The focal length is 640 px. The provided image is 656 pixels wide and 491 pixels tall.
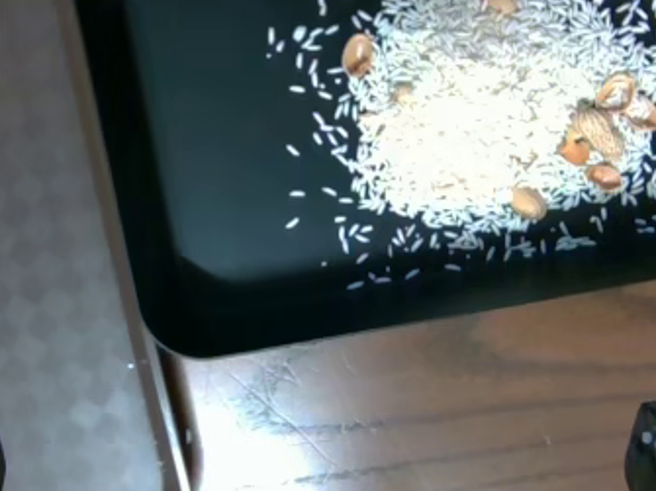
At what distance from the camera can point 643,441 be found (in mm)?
91

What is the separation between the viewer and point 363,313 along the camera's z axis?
27.1 centimetres

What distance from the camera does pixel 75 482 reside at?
11.62 inches

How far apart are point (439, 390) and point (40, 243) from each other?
0.636ft

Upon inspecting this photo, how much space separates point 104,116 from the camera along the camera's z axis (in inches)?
9.83

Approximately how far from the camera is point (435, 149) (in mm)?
279

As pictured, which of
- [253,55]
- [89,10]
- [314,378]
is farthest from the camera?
[314,378]

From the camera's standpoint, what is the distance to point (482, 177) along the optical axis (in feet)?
0.92

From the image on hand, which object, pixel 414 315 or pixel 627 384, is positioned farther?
pixel 627 384

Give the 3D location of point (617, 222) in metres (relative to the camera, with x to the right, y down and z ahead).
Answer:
(0.129, -0.011, 0.287)

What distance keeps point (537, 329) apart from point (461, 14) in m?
0.14

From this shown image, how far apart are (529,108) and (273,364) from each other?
16.1cm

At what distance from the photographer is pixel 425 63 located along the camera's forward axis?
0.27 meters

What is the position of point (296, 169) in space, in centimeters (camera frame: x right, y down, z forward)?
(-1.4, -3.4, 27.9)

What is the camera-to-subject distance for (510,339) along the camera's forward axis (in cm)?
29.6

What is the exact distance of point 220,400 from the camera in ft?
0.97

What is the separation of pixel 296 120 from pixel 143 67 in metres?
0.07

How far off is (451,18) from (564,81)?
0.06 metres

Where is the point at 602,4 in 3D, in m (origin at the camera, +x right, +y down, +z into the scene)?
(0.118, -0.104, 0.274)

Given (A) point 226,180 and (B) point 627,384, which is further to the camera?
(B) point 627,384

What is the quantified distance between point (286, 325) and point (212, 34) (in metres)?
0.13

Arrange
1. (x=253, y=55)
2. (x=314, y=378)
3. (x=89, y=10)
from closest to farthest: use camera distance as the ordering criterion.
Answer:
1. (x=89, y=10)
2. (x=253, y=55)
3. (x=314, y=378)

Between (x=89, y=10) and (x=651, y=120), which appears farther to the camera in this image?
(x=651, y=120)
